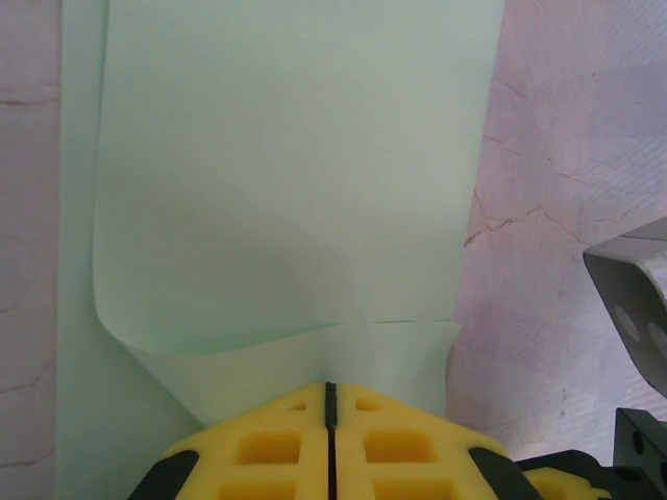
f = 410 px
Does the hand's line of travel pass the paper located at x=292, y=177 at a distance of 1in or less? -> No.
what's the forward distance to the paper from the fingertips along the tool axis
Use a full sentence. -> The forward offset of the paper from the gripper's fingertips along the tool axis is 0.4in.
